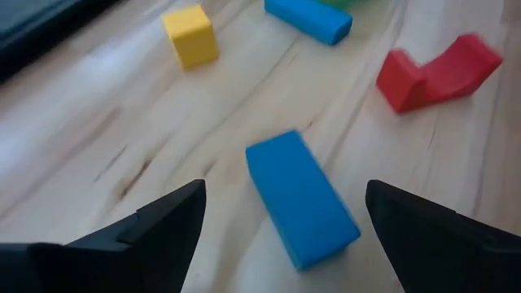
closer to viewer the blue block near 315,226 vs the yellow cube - the blue block
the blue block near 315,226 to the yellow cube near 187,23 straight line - 15.9 cm
